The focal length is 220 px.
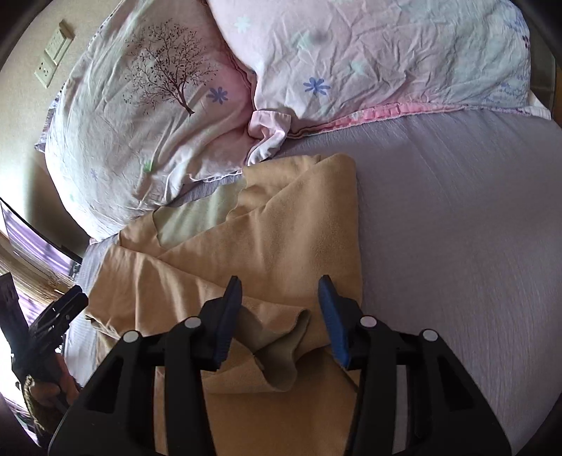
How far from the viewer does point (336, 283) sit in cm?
12.6

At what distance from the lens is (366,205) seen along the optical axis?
170mm

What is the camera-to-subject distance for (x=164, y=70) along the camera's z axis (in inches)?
6.75

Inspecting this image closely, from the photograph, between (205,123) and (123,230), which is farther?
(123,230)

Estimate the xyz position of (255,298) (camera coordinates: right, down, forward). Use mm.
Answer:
(-19, 52, 158)

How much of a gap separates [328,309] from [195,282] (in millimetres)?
140

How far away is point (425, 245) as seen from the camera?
131 millimetres

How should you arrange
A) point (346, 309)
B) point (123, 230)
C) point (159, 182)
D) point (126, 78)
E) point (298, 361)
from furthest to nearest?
point (123, 230), point (159, 182), point (126, 78), point (298, 361), point (346, 309)

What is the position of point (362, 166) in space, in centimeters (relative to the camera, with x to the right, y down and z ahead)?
(8.0, -6.1, 19.4)

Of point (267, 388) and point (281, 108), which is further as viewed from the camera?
point (281, 108)

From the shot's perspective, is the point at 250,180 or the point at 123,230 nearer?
the point at 250,180

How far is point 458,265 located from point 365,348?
105mm

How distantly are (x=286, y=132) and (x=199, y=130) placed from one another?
0.108 meters

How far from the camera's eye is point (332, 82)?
0.570ft

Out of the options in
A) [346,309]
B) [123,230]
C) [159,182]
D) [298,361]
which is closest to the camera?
[346,309]

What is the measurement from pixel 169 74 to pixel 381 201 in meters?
0.264

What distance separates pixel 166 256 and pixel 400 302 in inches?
9.79

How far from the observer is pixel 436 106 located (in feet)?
0.600

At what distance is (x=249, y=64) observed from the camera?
19.3 cm

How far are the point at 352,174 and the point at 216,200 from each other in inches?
6.44

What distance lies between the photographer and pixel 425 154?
0.168m

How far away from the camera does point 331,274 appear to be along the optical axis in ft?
0.431

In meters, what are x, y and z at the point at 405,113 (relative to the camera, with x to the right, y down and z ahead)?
(0.151, -0.140, 0.202)
